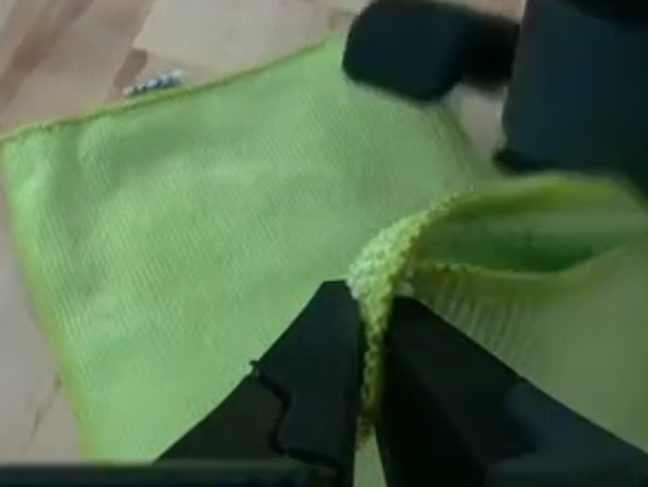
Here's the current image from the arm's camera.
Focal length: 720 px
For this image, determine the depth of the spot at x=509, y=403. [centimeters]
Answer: 7.0 cm.
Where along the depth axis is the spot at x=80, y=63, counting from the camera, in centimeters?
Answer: 27.4 cm.
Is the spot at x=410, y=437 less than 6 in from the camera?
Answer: Yes.
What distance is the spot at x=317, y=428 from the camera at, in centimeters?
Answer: 6.5 cm.
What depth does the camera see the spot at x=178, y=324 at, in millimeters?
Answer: 232 mm.
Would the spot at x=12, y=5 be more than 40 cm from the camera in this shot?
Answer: No.
